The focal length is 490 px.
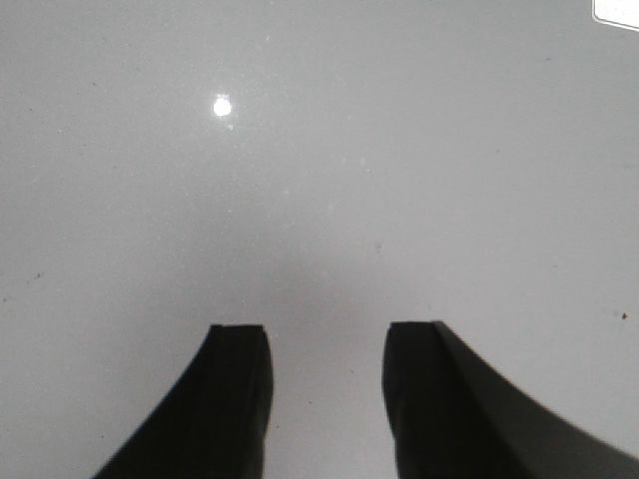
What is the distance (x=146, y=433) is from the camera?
0.254 ft

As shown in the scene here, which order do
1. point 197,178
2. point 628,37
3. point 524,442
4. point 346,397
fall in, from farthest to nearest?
point 628,37 > point 197,178 > point 346,397 > point 524,442

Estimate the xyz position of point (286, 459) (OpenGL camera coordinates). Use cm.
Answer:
(-1.6, -12.2, -26.1)

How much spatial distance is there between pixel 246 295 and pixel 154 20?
0.681ft

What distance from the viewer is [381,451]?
0.866ft

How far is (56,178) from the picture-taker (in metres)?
0.31

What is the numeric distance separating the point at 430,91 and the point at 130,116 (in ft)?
0.66

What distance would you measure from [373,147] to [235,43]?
123mm

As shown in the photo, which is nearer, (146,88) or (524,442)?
(524,442)

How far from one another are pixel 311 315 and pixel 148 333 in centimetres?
9.2

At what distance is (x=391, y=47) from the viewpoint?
1.149 feet

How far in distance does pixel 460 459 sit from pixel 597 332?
26.2 cm

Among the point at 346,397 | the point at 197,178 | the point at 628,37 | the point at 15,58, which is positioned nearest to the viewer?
the point at 346,397

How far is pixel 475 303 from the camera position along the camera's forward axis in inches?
11.53

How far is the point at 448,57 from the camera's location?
35.0 cm

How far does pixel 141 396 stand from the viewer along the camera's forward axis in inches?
10.54

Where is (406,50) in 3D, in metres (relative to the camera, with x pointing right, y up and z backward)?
(0.064, 0.126, -0.350)

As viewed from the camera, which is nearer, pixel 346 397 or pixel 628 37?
pixel 346 397

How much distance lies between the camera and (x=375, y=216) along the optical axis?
0.31 metres

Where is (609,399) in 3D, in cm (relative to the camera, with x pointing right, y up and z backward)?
(16.5, -9.7, -27.9)

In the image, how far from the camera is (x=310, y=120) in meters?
0.33

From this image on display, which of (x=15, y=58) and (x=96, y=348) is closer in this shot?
(x=96, y=348)

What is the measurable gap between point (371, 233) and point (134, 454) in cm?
24.1
